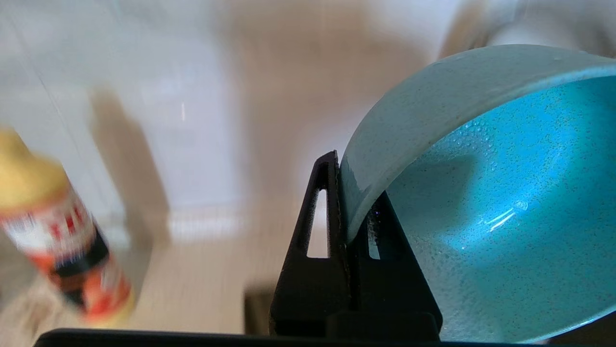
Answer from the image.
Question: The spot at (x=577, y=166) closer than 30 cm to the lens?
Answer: Yes

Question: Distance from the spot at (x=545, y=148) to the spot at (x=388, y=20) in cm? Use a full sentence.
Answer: The vector from the spot at (x=388, y=20) to the spot at (x=545, y=148) has a length of 29 cm.

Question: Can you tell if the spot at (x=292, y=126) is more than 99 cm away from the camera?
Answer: No

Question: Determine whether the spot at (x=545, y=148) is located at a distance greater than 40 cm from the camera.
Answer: No

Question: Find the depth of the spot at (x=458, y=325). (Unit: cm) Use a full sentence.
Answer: Seen from the camera, the spot at (x=458, y=325) lies at a depth of 16 cm.

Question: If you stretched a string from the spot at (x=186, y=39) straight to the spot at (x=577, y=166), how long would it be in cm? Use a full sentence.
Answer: The Euclidean distance from the spot at (x=186, y=39) to the spot at (x=577, y=166) measures 39 cm.

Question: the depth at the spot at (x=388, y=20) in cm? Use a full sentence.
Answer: The spot at (x=388, y=20) appears at a camera distance of 39 cm.

